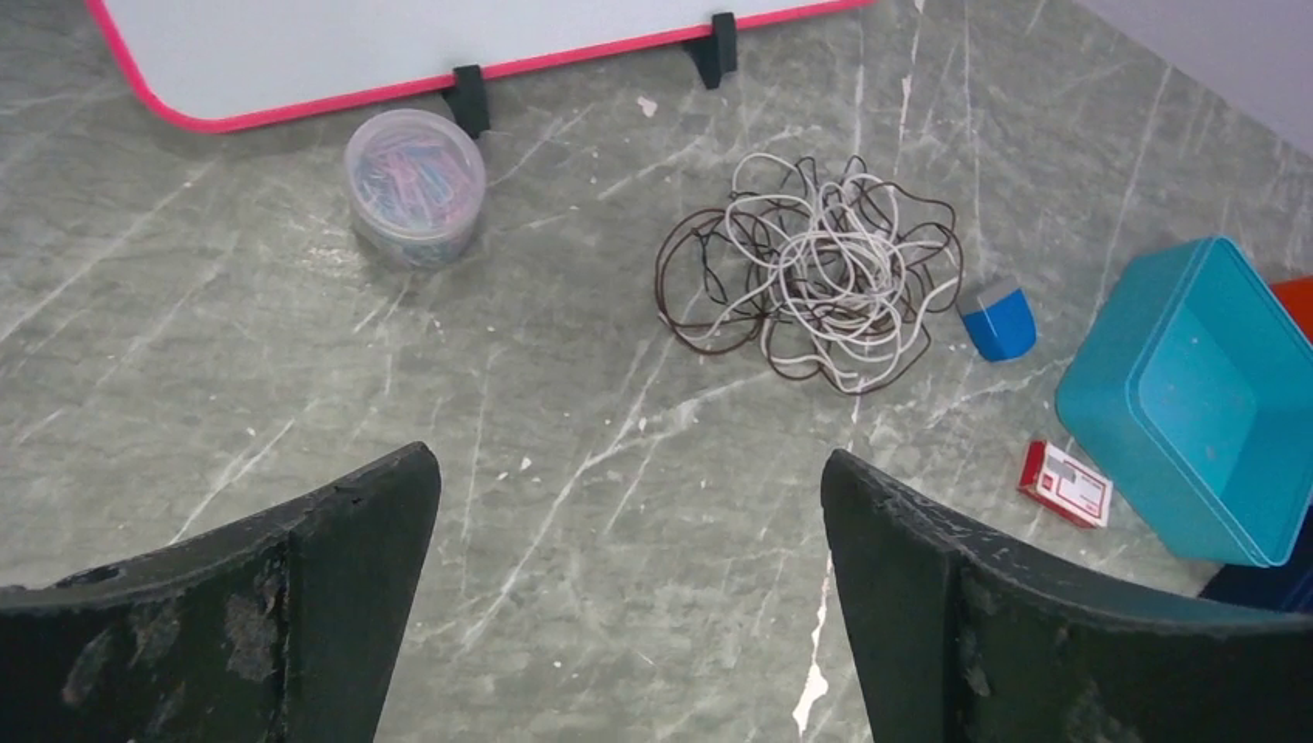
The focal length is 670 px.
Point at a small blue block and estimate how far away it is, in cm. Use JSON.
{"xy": [996, 308], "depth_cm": 44.9}
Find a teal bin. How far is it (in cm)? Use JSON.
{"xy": [1188, 380], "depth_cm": 54.3}
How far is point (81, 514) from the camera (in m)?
0.276
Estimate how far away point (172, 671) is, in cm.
6.7
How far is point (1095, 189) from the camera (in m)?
0.538
